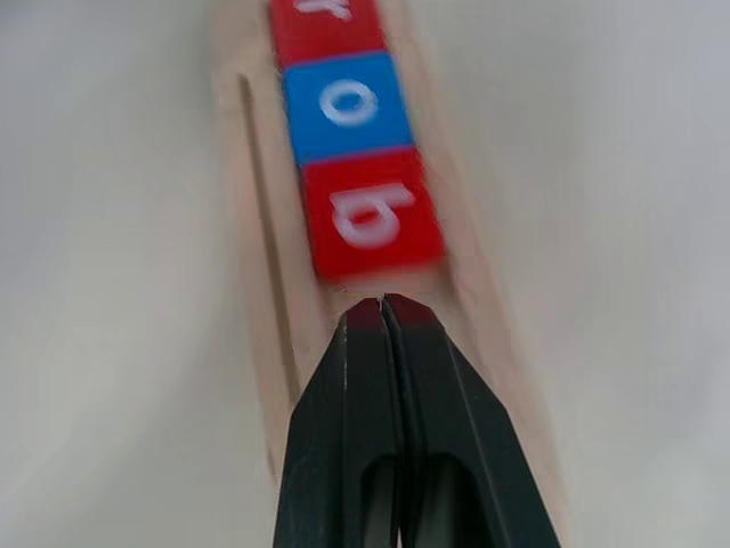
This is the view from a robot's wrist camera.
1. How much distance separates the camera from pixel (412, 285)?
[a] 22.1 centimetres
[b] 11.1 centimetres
b
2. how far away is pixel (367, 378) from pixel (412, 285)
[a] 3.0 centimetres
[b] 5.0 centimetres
b
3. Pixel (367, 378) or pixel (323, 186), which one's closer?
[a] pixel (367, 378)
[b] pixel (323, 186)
a
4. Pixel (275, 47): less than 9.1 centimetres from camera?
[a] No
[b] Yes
a
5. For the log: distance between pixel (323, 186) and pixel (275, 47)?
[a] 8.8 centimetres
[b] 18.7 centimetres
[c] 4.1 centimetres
c
